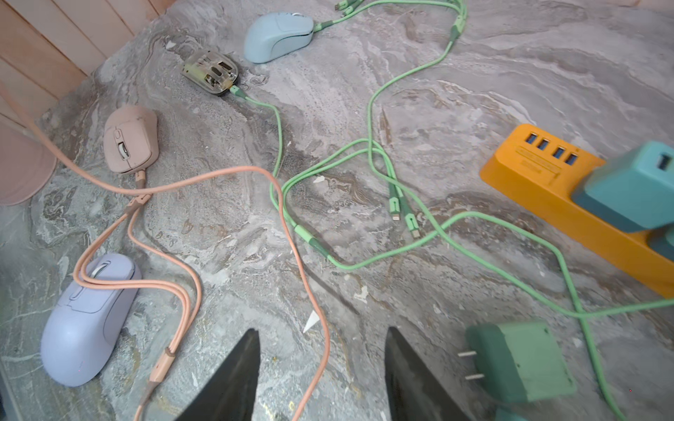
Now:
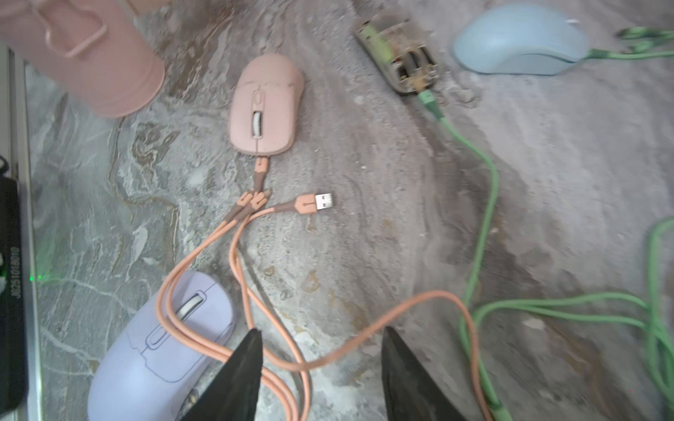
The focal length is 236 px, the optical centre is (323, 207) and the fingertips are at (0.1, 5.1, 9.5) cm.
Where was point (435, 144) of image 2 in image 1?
[247, 113]
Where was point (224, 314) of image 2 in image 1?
[126, 266]
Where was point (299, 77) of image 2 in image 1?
[151, 113]
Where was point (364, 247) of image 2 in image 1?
[216, 191]
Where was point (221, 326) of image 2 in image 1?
[124, 272]
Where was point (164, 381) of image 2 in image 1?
[89, 313]
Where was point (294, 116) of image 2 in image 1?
[151, 137]
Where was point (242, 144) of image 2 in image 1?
[119, 168]
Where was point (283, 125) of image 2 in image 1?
[142, 143]
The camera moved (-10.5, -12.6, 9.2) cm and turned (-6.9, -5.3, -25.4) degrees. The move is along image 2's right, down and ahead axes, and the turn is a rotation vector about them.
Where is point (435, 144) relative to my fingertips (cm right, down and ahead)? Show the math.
In image 1: (247, 113)
Lens distortion: small
Without the rotation = (247, 113) rotated by (6.9, 5.3, 25.4) degrees = (321, 61)
Parallax in x = 321 - 435 = -114 px
Pixels from centre = 321 - 323 = -2 px
Depth = (focal length * move right - pixels from centre * move ahead) / parallax = (236 * (-10.5) - (-2) * 9.2) / (-114) = (-2478 - (-18.4)) / (-114) = -2459.6 / (-114) = 21.6 cm
Right of the camera: about 10.3 cm
Down from the camera: about -5.5 cm
From the fingertips = (right, down, depth) - fingertips = (10.3, -5.5, 21.6) - (0.1, 5.1, 9.5) = (10.2, -10.6, 12.1) cm
Is that point where the fingertips would close? no
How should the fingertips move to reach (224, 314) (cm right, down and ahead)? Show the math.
In image 1: (126, 266)
Lens distortion: small
Without the rotation = (126, 266) rotated by (6.9, 5.3, 25.4) degrees = (160, 156)
Parallax in y = 156 - 314 = -158 px
Pixels from centre = 156 - 207 = -51 px
Depth = (focal length * move down - pixels from centre * move ahead) / parallax = (236 * (-12.6) - (-51) * 9.2) / (-158) = (-2973.6 - (-469.2)) / (-158) = -2504.4 / (-158) = 15.9 cm
Right of the camera: about -6.6 cm
Down from the camera: about 6.7 cm
From the fingertips = (right, down, depth) - fingertips = (-6.6, 6.7, 15.9) - (0.1, 5.1, 9.5) = (-6.7, 1.6, 6.4) cm
Is that point where the fingertips would close? no
